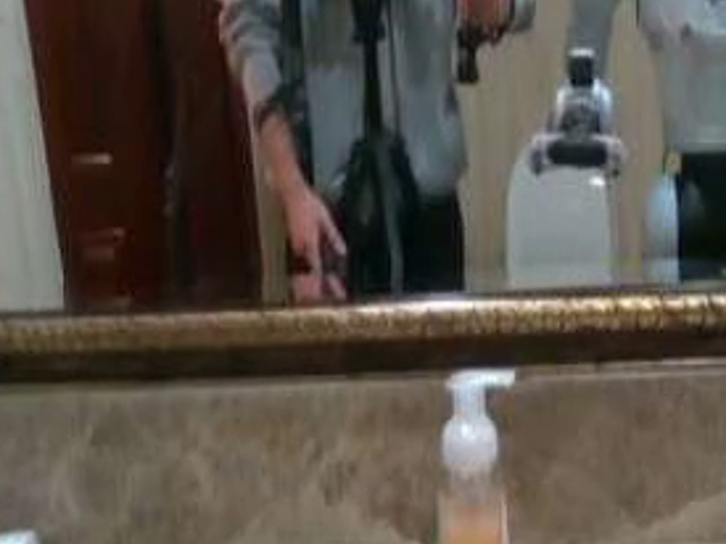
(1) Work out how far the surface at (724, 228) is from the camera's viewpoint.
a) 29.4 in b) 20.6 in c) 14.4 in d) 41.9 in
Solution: d
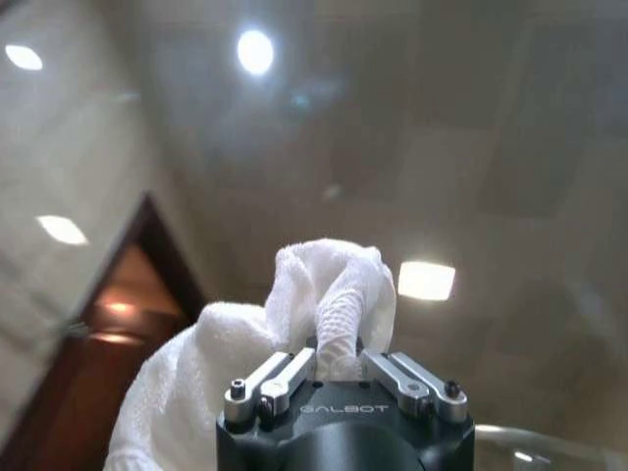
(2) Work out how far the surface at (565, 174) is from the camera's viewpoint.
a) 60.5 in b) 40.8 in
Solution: b
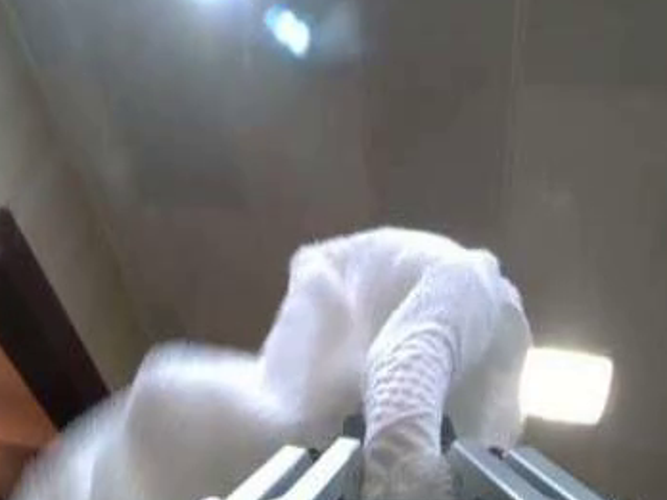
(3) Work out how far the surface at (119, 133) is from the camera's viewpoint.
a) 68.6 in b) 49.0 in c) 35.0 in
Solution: b
